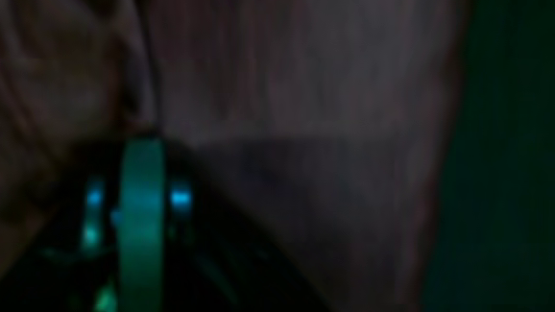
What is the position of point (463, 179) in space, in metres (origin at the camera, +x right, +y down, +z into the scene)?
(0.043, 0.006, 0.142)

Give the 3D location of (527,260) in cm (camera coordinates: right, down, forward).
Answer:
(5.9, 2.6, 14.5)

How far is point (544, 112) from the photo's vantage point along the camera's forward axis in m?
0.139

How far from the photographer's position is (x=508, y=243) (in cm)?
14.4

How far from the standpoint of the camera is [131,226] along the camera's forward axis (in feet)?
0.272

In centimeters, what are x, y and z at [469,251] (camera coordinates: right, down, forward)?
(4.6, 2.5, 14.5)

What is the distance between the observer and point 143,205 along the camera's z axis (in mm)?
84

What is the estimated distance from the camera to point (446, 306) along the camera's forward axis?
0.148 metres

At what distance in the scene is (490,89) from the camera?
5.45 inches

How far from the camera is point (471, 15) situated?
135 mm

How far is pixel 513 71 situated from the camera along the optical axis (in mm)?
138

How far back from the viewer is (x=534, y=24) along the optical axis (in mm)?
136

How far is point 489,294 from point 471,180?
3.1 cm
